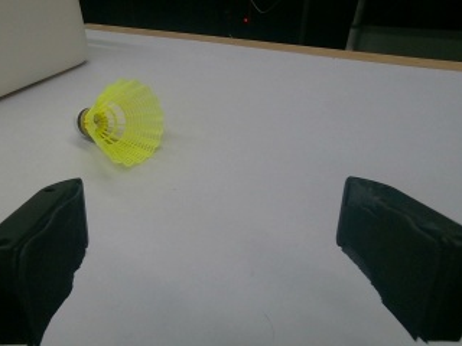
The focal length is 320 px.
[request] Does the yellow shuttlecock fit in 9.2 centimeters of space side to side? Answer yes or no.
[reply] yes
[request] Need depth of the yellow shuttlecock from the camera. Use centimeters. Roughly is fine. Digits only.
[reply] 27
